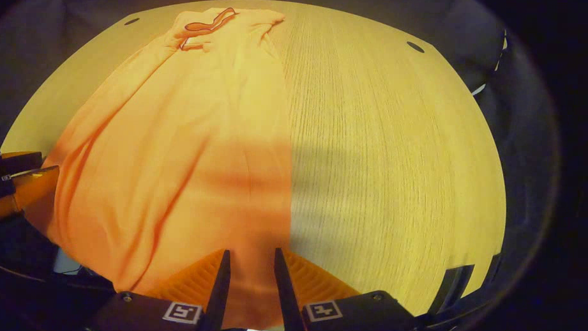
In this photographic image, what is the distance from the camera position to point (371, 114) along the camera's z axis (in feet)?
0.711

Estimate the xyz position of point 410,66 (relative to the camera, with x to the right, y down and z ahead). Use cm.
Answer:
(23.9, -21.2, 30.8)

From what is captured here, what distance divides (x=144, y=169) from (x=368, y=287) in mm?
227

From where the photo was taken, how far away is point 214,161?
160mm

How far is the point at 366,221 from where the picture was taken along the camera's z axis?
0.528 feet

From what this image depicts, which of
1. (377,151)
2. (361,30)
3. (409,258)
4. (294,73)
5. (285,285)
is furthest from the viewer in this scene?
(361,30)

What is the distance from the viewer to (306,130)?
0.191m

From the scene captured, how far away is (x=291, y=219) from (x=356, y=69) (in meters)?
0.248

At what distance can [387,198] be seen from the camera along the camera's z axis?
0.173 meters

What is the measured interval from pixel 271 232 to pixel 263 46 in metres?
0.272

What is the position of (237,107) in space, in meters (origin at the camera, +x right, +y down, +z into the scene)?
(-0.054, -0.065, 0.189)

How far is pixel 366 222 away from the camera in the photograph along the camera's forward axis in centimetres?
16.0

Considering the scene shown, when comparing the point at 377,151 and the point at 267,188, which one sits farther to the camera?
the point at 377,151

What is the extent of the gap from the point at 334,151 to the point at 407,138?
0.101 meters

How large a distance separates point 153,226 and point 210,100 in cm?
14.8

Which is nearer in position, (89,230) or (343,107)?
(89,230)

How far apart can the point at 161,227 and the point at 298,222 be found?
10.8 centimetres

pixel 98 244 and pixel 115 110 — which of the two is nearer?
pixel 98 244

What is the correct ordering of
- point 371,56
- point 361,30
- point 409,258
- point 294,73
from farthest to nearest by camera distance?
point 361,30, point 371,56, point 294,73, point 409,258

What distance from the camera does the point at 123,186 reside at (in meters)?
0.133

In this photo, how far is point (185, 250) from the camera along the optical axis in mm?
125

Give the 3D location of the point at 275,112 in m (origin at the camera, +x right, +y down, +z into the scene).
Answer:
(-0.017, -0.059, 0.194)

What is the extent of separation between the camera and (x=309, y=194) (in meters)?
0.163
